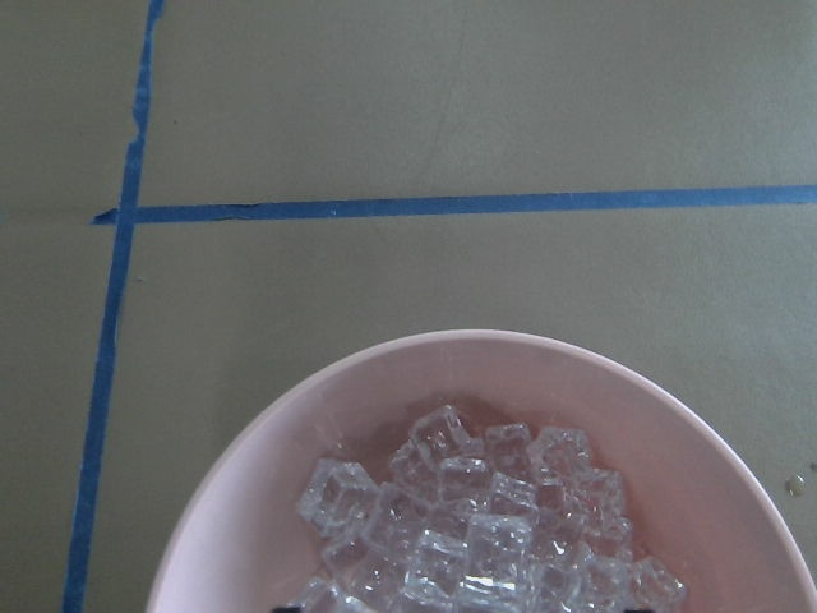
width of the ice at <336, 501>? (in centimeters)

2.7 cm.

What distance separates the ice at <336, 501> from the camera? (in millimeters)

242 mm.

